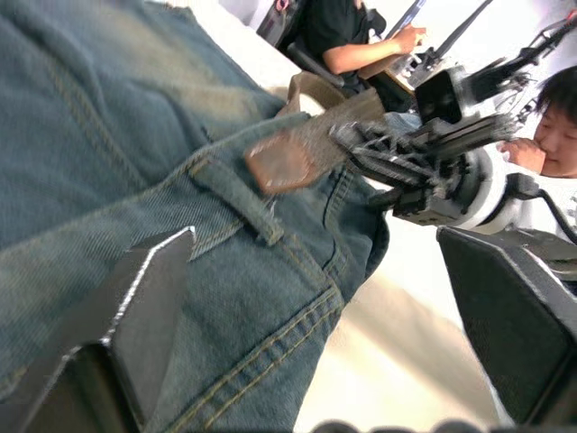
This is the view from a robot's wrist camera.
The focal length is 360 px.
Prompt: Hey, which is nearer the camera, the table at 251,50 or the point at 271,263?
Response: the point at 271,263

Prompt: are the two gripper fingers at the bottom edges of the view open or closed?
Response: they're open, with a wide gap between them.

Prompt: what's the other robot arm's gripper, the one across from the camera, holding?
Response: it's holding a brown strap that looks like a belt.

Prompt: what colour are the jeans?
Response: faded dark blue

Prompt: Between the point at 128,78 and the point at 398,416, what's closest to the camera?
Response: the point at 398,416

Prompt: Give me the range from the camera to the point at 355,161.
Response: about 219 millimetres

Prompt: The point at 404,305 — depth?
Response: about 267 millimetres

